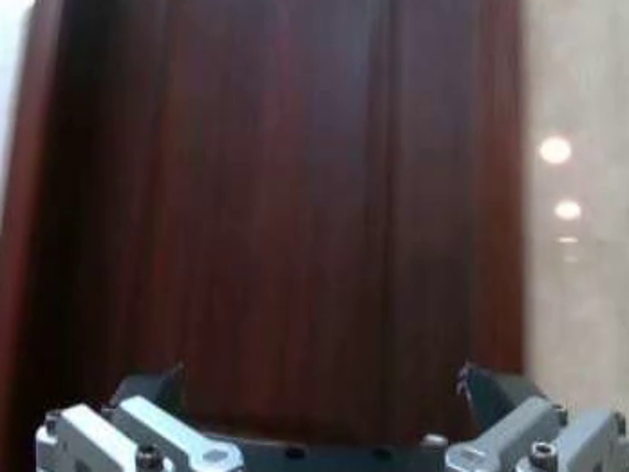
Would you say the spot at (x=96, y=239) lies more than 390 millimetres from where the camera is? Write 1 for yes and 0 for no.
1
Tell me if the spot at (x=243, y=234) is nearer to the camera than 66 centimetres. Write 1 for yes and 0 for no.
0
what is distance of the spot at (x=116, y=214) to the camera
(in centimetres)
approximately 95.6 centimetres
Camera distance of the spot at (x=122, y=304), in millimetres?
approximately 930 millimetres
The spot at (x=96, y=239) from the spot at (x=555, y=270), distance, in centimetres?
approximately 69.6 centimetres
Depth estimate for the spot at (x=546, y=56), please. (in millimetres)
approximately 656 millimetres
